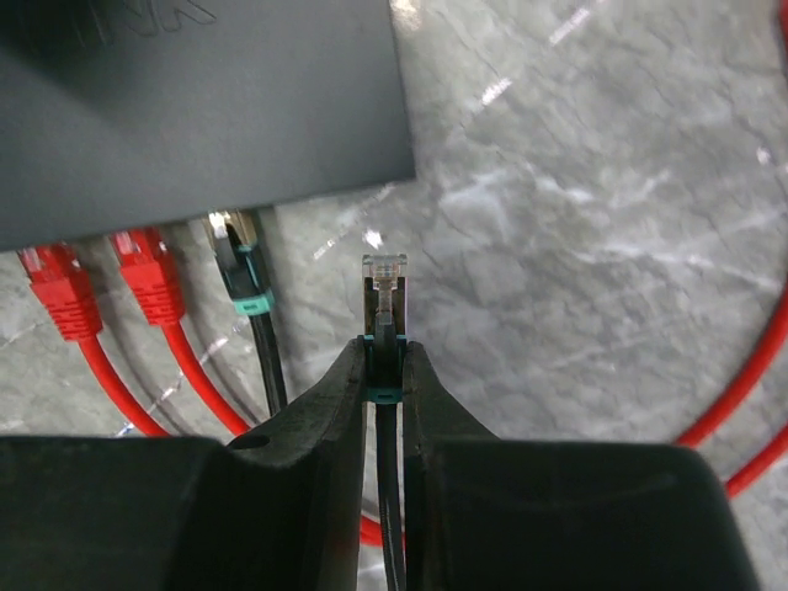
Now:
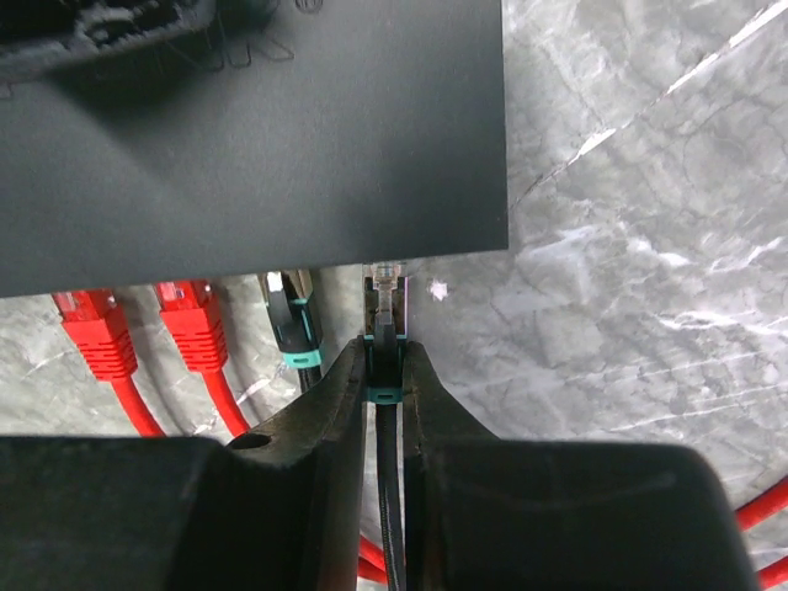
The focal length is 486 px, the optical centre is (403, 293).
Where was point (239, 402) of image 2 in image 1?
[201, 361]
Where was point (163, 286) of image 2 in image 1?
[119, 239]
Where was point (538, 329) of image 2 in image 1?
[467, 270]
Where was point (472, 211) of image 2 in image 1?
[380, 146]
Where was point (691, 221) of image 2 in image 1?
[588, 158]
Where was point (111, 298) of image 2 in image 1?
[75, 262]
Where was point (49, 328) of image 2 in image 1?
[21, 300]
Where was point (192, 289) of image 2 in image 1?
[147, 244]
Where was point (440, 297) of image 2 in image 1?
[375, 245]
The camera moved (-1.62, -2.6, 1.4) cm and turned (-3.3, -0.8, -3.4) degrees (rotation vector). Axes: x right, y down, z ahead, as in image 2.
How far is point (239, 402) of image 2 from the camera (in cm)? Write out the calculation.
In image 1: (201, 361)
Lens distortion: small
Without the rotation = (201, 361) rotated by (3.3, 0.8, 3.4) degrees = (207, 321)
Disparity in y = 321 − 402 = -81 px
Pixels from centre = 321 − 293 = 28 px
Depth = (focal length × move down − pixels from centre × move ahead) / disparity = (486 × (-2.6) − 28 × 1.4) / (-81) = (-1263.6 − 39.2) / (-81) = -1302.8 / (-81) = 16.1 cm
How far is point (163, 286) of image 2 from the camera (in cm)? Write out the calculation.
In image 1: (119, 239)
Lens distortion: small
Without the rotation = (119, 239) rotated by (3.3, 0.8, 3.4) degrees = (130, 194)
Disparity in y = 194 − 286 = -92 px
Pixels from centre = 194 − 293 = -99 px
Depth = (focal length × move down − pixels from centre × move ahead) / disparity = (486 × (-2.6) − (-99) × 1.4) / (-92) = (-1263.6 − (-138.6)) / (-92) = -1125 / (-92) = 12.2 cm
